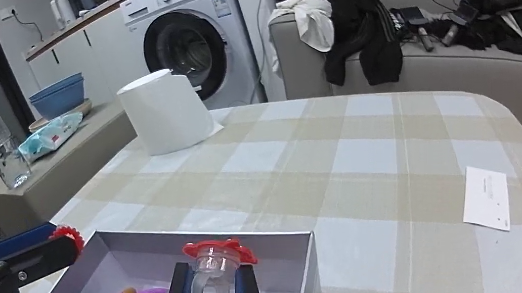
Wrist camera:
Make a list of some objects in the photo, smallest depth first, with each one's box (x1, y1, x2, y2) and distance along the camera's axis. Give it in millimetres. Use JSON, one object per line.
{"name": "white paper roll", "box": [117, 69, 223, 155], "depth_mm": 468}
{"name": "blue plastic basin", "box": [29, 73, 84, 120], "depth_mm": 694}

